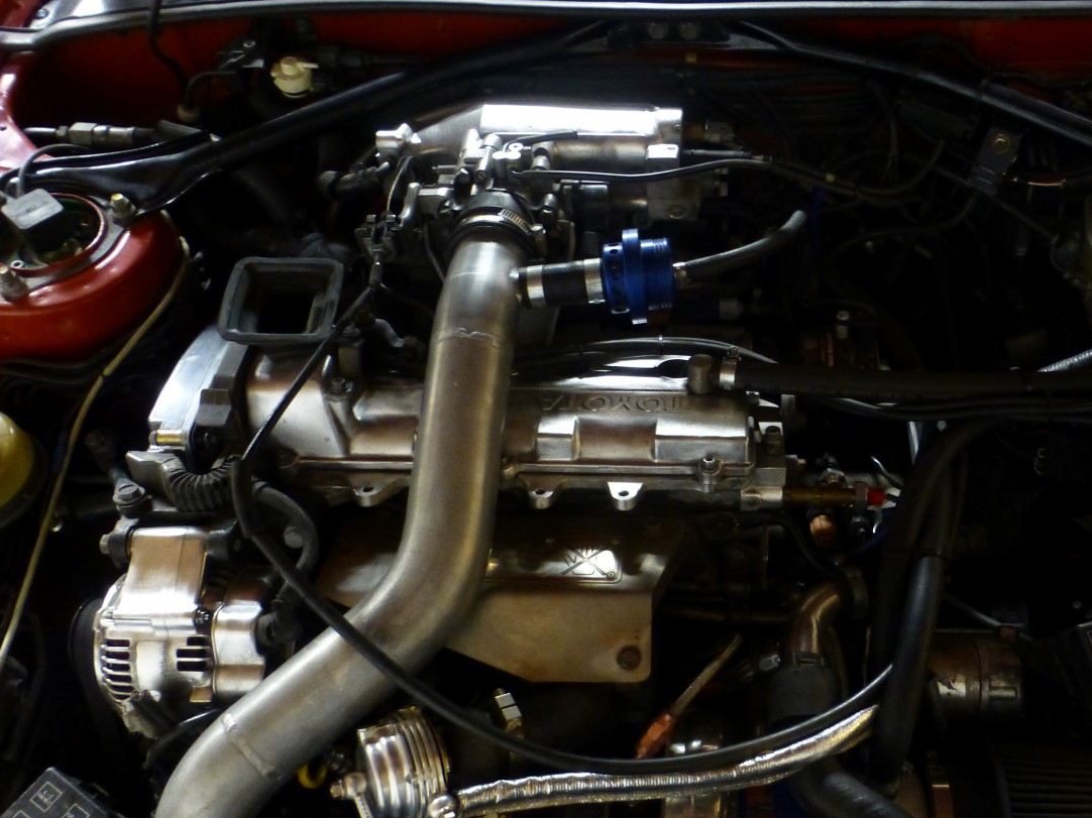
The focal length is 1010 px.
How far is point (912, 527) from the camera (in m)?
0.714
